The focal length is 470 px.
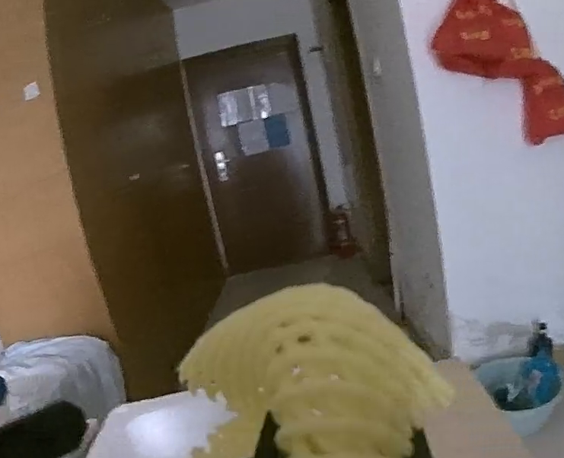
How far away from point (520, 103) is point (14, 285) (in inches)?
80.00

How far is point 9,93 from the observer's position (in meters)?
1.551

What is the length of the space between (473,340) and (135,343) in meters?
1.373

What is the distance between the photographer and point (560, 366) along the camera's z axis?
1.571 m

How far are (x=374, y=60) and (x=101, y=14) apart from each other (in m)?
1.393

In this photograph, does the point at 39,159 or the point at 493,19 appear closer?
the point at 493,19

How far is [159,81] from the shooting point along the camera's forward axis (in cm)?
310.2

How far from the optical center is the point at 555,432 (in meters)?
1.219

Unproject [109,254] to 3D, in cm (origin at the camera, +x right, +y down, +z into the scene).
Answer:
(-71.2, 8.5, 183.2)

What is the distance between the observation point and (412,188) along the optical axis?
5.822ft

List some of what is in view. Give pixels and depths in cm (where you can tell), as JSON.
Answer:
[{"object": "basin", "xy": [522, 398], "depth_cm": 134.4}, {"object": "yellow foam net sleeve", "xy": [332, 421]}]

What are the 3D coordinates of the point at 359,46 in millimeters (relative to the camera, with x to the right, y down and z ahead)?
(355, -913, 2170)

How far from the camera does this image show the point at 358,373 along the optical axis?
0.097 meters

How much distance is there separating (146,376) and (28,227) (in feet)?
2.636

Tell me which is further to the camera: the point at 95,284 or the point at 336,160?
the point at 336,160

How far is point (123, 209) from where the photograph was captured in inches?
82.50

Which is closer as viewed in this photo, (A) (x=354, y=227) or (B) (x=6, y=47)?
(B) (x=6, y=47)

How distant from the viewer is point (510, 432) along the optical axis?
375 mm
